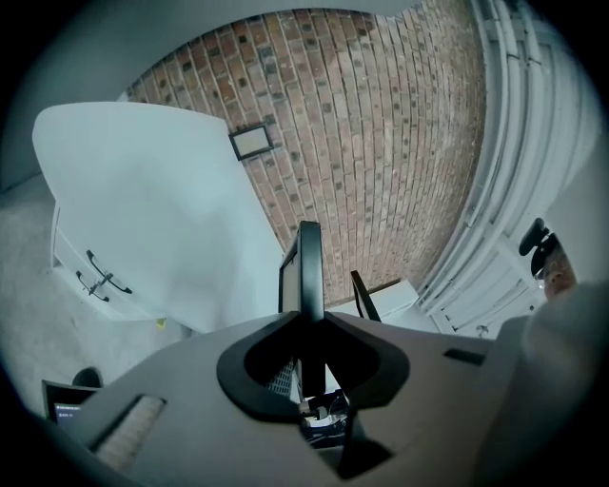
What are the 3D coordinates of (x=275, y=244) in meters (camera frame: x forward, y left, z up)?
(0.888, 0.196, -0.022)

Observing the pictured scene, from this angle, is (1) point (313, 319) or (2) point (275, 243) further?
(2) point (275, 243)

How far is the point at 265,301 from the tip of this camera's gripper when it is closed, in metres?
0.402

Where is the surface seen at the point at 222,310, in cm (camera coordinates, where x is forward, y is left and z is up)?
(24.3, 16.6, -13.6)

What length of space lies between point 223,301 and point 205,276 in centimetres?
6.6

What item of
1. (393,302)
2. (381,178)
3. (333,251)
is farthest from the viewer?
(393,302)

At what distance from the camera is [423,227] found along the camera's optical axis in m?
1.155

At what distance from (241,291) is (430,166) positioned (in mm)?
1298

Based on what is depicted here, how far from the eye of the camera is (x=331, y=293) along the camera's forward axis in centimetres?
149.4

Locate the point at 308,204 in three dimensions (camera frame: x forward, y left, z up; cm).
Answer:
(79.9, -1.1, 20.7)

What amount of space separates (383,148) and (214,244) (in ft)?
2.905

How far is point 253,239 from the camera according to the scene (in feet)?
1.763

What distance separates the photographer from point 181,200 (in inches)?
8.38

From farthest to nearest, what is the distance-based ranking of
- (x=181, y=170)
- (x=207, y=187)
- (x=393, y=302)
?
1. (x=393, y=302)
2. (x=207, y=187)
3. (x=181, y=170)

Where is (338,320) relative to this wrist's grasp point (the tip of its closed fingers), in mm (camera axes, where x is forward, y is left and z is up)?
(-17, -14, -2)

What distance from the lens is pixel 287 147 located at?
1.922ft

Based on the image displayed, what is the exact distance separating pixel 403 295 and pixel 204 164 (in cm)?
184.9

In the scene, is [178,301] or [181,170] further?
[181,170]

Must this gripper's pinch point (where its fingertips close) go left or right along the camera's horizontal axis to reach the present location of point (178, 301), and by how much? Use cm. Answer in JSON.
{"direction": "left", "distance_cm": 19.2}

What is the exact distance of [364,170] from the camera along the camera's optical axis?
2.370ft

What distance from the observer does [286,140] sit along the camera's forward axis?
0.563 m

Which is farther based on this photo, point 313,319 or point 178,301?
point 178,301

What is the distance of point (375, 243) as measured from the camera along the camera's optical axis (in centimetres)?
112.6

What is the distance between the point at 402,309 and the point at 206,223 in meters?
2.403

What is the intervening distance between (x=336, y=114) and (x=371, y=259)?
1.143m

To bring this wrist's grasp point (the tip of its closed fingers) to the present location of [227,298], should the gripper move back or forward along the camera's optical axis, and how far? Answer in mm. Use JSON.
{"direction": "forward", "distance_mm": 165}

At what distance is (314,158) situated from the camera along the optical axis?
0.639 metres
